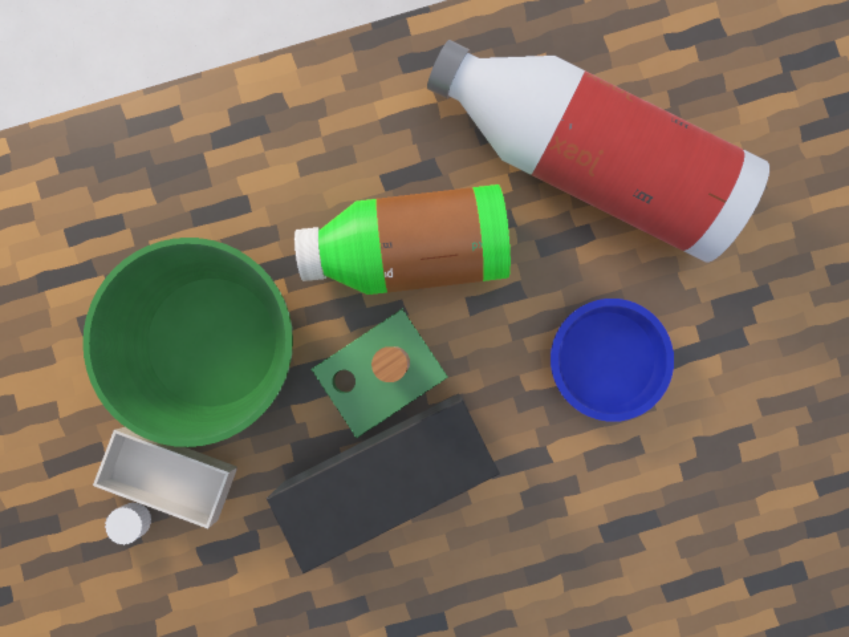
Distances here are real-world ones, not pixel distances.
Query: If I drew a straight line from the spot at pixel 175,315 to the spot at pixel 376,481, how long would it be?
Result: ~16.4 cm
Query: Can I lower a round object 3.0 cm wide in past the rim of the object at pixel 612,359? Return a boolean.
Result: true
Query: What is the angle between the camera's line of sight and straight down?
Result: ~2°
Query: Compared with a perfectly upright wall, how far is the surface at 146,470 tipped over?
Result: ~90°
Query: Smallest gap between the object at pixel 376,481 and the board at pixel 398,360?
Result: ~0.4 cm
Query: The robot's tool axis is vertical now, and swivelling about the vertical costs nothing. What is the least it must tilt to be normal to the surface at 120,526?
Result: ~0°
